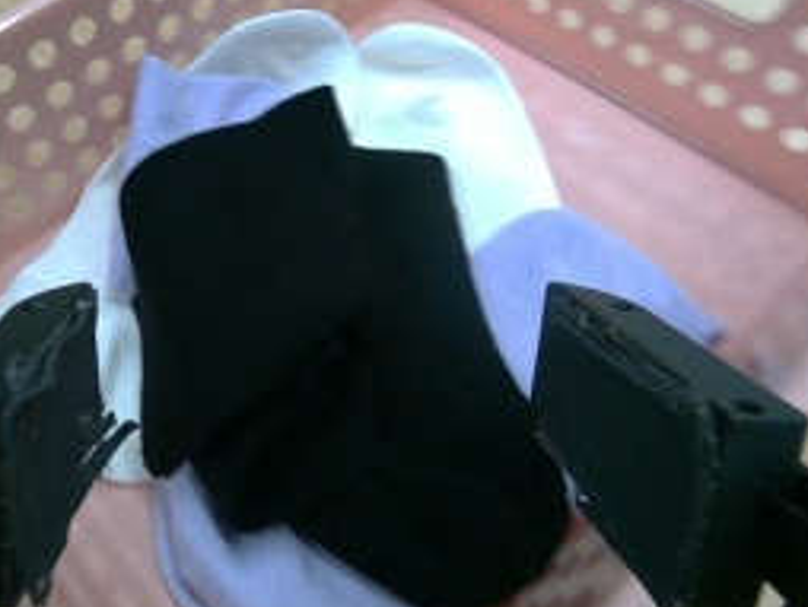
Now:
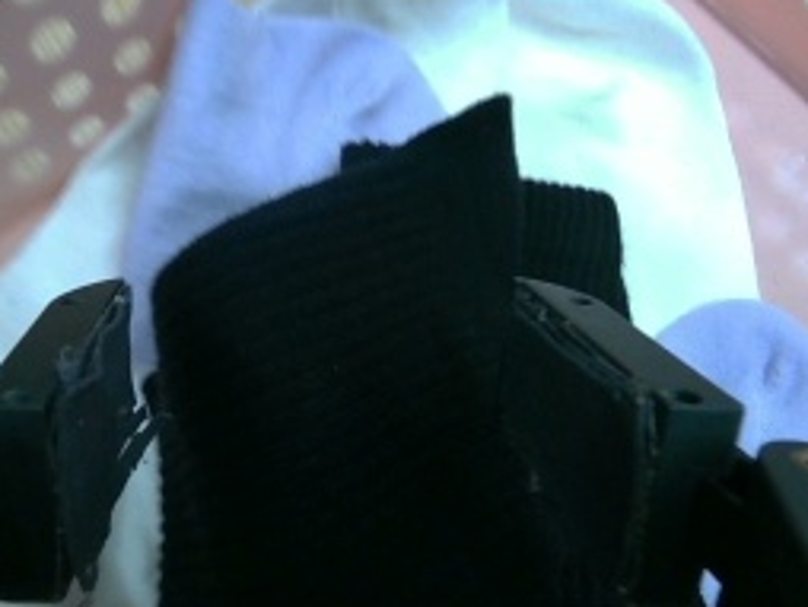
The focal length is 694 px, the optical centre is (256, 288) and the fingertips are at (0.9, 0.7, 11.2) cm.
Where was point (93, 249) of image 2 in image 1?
[101, 237]
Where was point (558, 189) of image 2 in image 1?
[399, 153]
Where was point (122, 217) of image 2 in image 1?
[116, 212]
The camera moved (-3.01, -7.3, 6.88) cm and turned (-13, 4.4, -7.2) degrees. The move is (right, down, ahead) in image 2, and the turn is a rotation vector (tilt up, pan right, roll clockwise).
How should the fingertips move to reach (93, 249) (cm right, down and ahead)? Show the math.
Same point in image 1: (101, 237)
Lens distortion: small
Corrected for the turn = (101, 237) rotated by (13, -4.4, 7.2) degrees = (54, 46)
Parallax in y = 46 - 249 = -203 px
Pixels from centre = 46 - 288 = -242 px
Depth = (focal length · move down - pixels from centre · move ahead) / parallax = (694 · (-7.3) - (-242) · 6.88) / (-203) = (-5066.2 - (-1664.96)) / (-203) = -3401.24 / (-203) = 16.8 cm
Right of the camera = (x - centre x) · depth / focal length = (93 - 256) · 16.8 / 694 = -3.9 cm
Down from the camera = (y - centre y) · depth / focal length = (249 - 288) · 16.8 / 694 = -0.9 cm
Offset = (right, down, depth) - fingertips = (-3.9, -0.9, 16.8) - (0.9, 0.7, 11.2) = (-4.8, -1.6, 5.6) cm
Would the fingertips close on that exact spot? no
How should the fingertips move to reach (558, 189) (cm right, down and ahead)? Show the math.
Same point in image 1: (399, 153)
Lens distortion: small
Corrected for the turn = (399, 153) rotated by (13, -4.4, 7.2) degrees = (379, 0)
Parallax in y = 0 - 189 = -189 px
Pixels from centre = 0 - 288 = -288 px
Depth = (focal length · move down - pixels from centre · move ahead) / parallax = (694 · (-7.3) - (-288) · 6.88) / (-189) = (-5066.2 - (-1981.44)) / (-189) = -3084.76 / (-189) = 16.3 cm
Right of the camera = (x - centre x) · depth / focal length = (558 - 256) · 16.3 / 694 = 7.1 cm
Down from the camera = (y - centre y) · depth / focal length = (189 - 288) · 16.3 / 694 = -2.3 cm
Offset = (right, down, depth) - fingertips = (7.1, -2.3, 16.3) - (0.9, 0.7, 11.2) = (6.2, -3.0, 5.1) cm
Would the fingertips close on that exact spot? no
